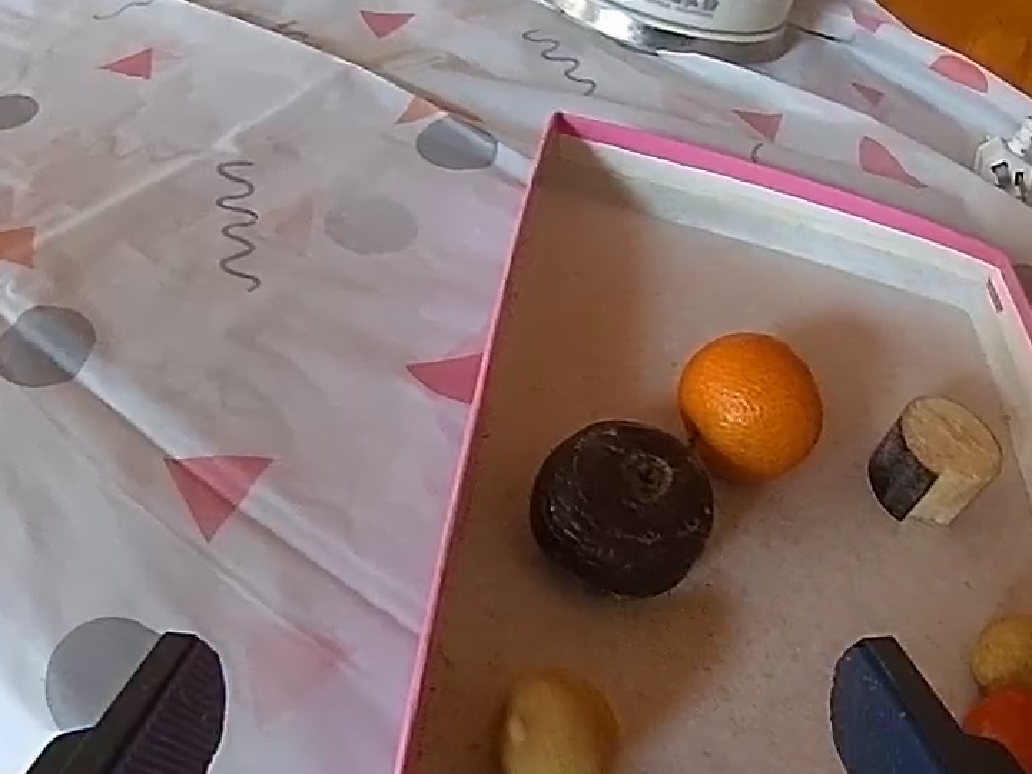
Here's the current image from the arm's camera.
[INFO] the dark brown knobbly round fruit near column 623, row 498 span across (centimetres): 4.0
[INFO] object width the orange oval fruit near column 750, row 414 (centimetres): 3.4
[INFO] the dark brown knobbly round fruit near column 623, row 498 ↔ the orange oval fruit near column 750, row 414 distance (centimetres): 4.1
